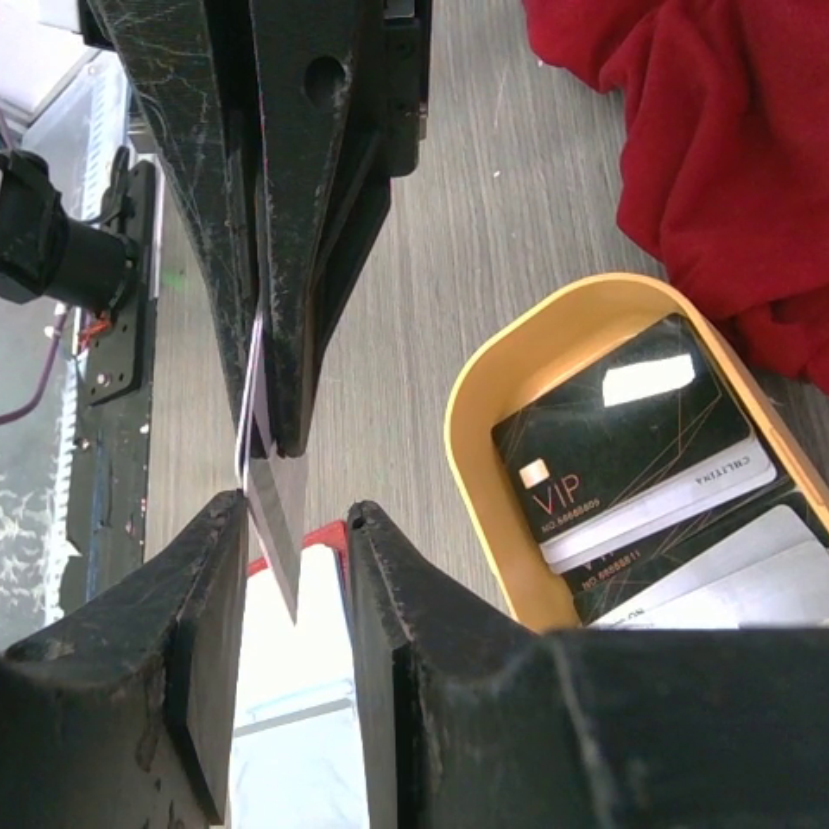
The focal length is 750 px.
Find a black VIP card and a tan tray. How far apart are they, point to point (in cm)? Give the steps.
Black VIP card: pixel (641, 415), depth ≈ 27.0 cm
Tan tray: pixel (575, 327), depth ≈ 28.4 cm
Difference across the image ≈ 3.9 cm
Depth difference = 28.4 - 27.0 = 1.4 cm
Straight-line distance = √(difference across the image² + depth difference²) = √(3.9² + 1.4²) = 4.1 cm
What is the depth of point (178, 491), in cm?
49.1
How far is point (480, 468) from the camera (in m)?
0.298
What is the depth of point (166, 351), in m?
0.538
